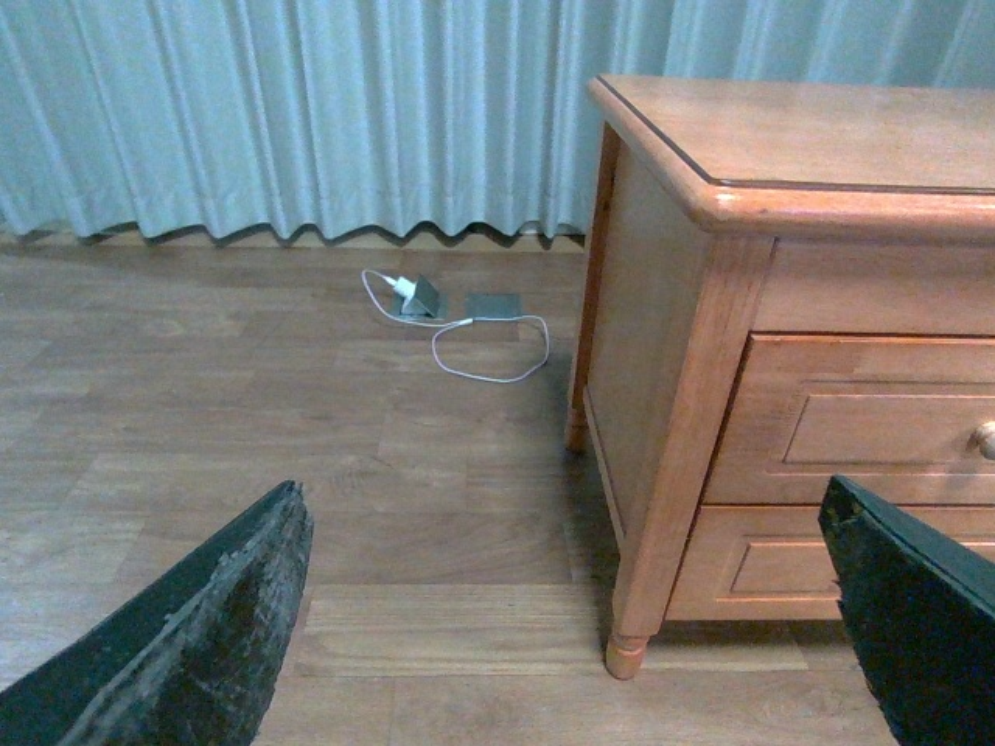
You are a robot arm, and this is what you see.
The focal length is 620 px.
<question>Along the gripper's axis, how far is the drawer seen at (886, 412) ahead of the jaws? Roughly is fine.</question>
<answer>It's 281 mm.</answer>
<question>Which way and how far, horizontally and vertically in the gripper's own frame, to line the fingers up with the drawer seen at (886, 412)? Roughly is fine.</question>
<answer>It's 262 mm to the right and 162 mm down.</answer>
